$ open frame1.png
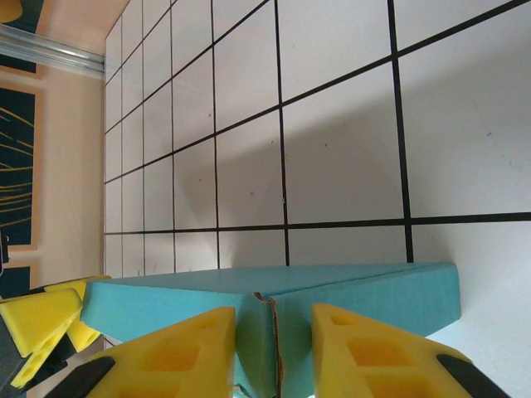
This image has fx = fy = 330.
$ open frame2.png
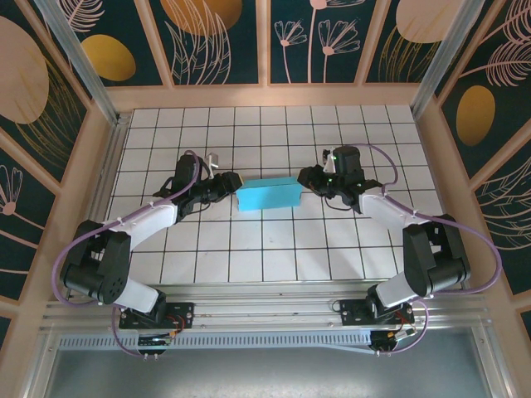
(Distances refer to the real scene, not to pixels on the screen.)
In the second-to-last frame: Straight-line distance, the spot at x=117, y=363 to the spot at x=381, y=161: 18.1 cm.
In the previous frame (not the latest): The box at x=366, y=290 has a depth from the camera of 11.3 cm.
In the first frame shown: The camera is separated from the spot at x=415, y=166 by 18.6 cm.
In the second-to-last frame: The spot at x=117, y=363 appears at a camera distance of 6.2 cm.
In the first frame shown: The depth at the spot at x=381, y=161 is 20.2 cm.
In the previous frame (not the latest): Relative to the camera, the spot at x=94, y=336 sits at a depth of 26.1 cm.
